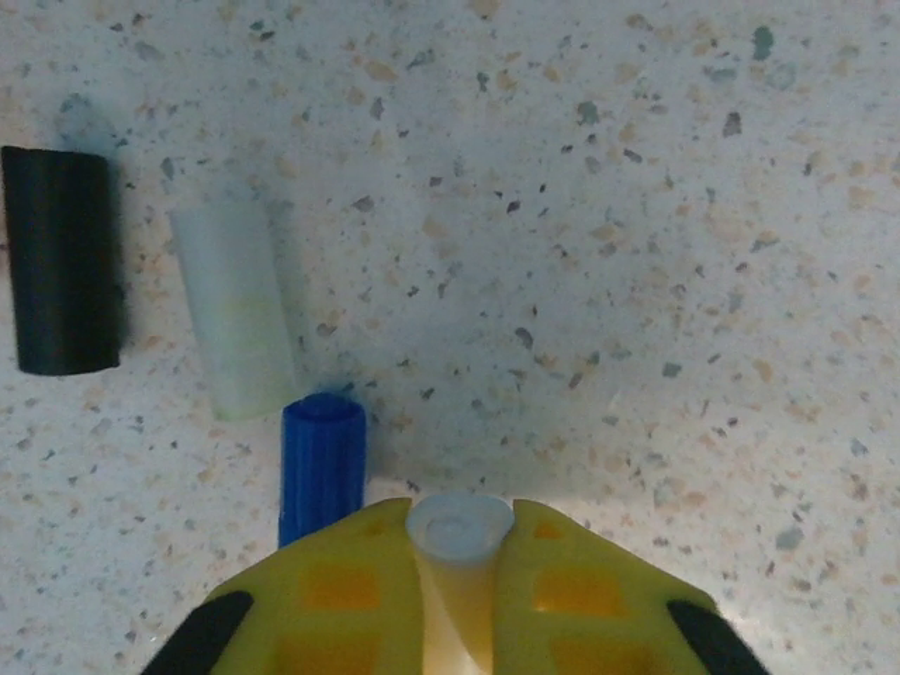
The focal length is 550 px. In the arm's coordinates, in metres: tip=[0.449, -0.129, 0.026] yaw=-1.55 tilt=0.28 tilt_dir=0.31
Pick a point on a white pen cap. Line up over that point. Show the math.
White pen cap: at (460, 523)
Going straight down, the gripper lands at: (457, 537)
Error right in the image ≈ 0.001 m
Error up in the image ≈ 0.008 m
Image right, in the arm's axes = (cos(yaw), sin(yaw)) = (cos(-1.55), sin(-1.55)) = (0.021, -1.000)
Image up, in the arm's axes = (-sin(yaw), cos(yaw)) = (1.000, 0.021)
Move = error right · image right + error up · image up = 0.001 · (0.021, -1.000) + 0.008 · (1.000, 0.021) = (0.008, -0.001) m
Goal = tip + move = (0.449, -0.129) + (0.008, -0.001) = (0.457, -0.130) m
Distance to move = √(0.008² + (-0.001)²) = 0.008 m
Lined up already (within 0.02 m)? 0.008 < 0.02, so yes
